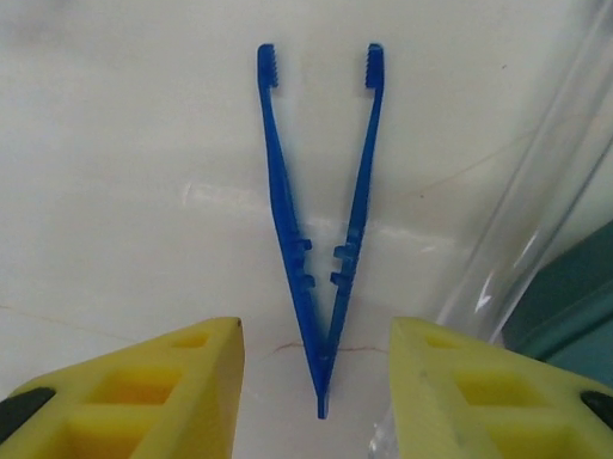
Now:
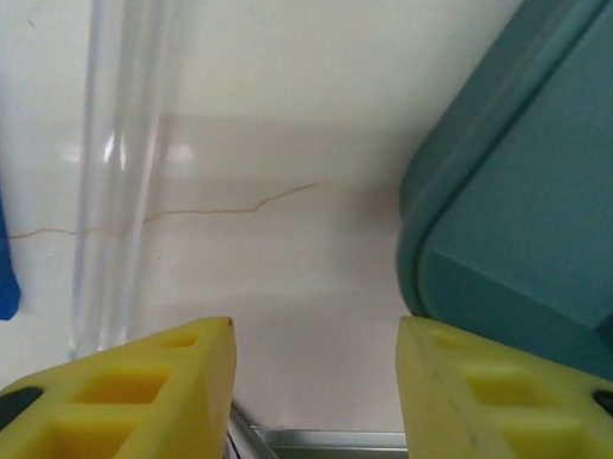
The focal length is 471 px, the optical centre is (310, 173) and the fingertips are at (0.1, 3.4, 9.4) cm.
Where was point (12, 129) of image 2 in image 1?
[377, 271]
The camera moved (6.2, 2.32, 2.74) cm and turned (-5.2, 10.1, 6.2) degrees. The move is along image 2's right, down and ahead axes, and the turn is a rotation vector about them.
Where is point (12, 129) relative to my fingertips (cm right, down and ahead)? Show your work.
Match in image 1: (377, 271)
Lens distortion: small
With the camera's turn undone = (377, 271) rotated by (5.2, -10.1, -6.2) degrees = (301, 223)
Shift in x = 301 − 12 = 289 px
Pixels from centre = 301 − 310 = -9 px
Depth = (focal length × move right − pixels from centre × move ahead) ÷ shift = (471 × 6.2 − (-9) × 2.74) ÷ 289 = (2920.2 − (-24.66)) ÷ 289 = 2944.86 ÷ 289 = 10.2 cm
Right of the camera = (x − centre x) × depth ÷ focal length = (12 − 310) × 10.2 ÷ 471 = -6.5 cm
Down from the camera = (y − centre y) × depth ÷ focal length = (129 − 173) × 10.2 ÷ 471 = -1.0 cm
From the fingertips = (right, down, depth) − fingertips = (-6.5, -1.0, 10.2) − (0.1, 3.4, 9.4) = (-6.6, -4.4, 0.8) cm
If I closed now, would that point be between the fingertips? no
